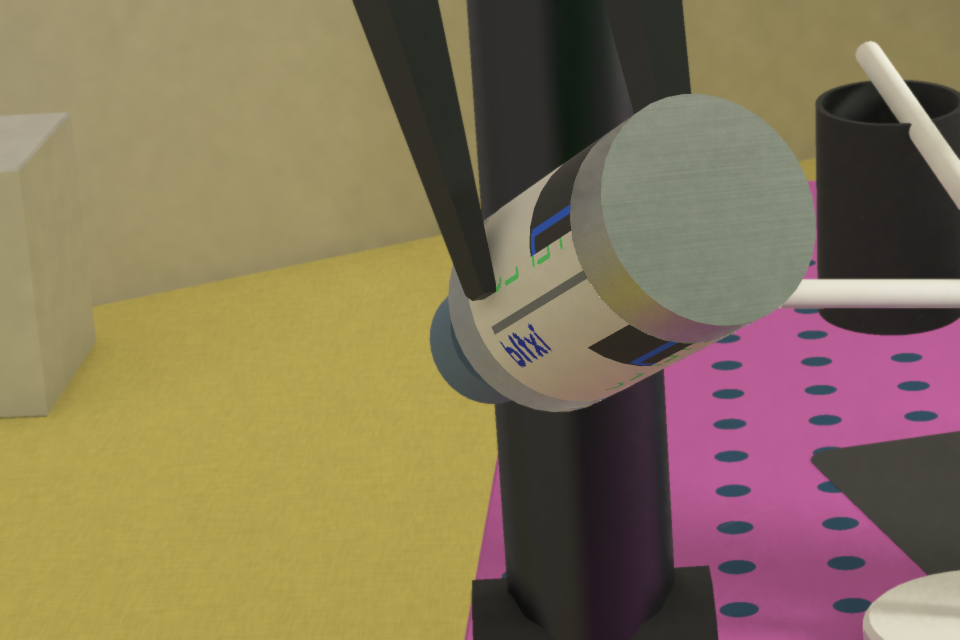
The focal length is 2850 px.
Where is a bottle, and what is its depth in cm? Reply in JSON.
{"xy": [631, 258], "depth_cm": 57.7}
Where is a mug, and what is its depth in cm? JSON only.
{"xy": [884, 203], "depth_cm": 136.8}
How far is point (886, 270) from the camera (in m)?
1.381
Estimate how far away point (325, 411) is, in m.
4.270
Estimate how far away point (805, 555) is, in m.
1.464
